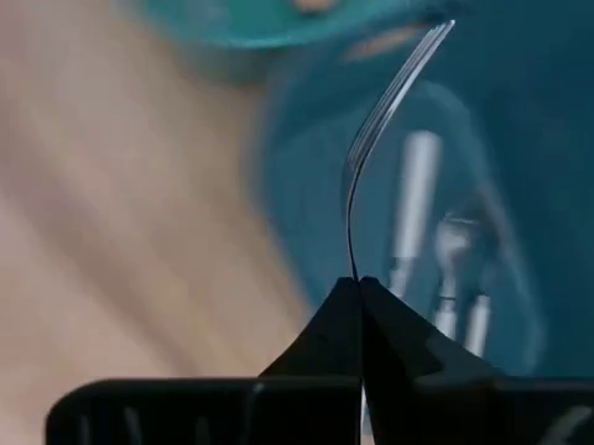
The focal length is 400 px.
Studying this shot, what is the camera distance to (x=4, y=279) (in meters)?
0.223

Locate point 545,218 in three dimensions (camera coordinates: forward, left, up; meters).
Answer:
(0.250, -0.161, 0.003)

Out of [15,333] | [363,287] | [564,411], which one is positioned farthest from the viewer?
[15,333]

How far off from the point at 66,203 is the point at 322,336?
20.5cm

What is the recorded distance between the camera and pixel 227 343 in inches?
9.89

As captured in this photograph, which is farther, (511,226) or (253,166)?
(511,226)

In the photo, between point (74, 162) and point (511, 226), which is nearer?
point (74, 162)

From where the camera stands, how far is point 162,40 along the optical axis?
23.1cm

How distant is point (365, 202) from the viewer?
0.260 m

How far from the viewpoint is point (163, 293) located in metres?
0.241

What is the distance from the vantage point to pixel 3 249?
222 millimetres

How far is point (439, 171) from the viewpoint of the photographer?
26.7cm

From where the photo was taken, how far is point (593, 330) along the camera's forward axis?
9.92 inches

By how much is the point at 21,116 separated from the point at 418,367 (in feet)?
0.789

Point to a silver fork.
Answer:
(364, 137)

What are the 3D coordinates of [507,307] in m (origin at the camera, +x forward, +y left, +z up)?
(0.285, -0.155, -0.062)

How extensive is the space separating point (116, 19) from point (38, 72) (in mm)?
50

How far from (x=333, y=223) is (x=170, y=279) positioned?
0.104 meters
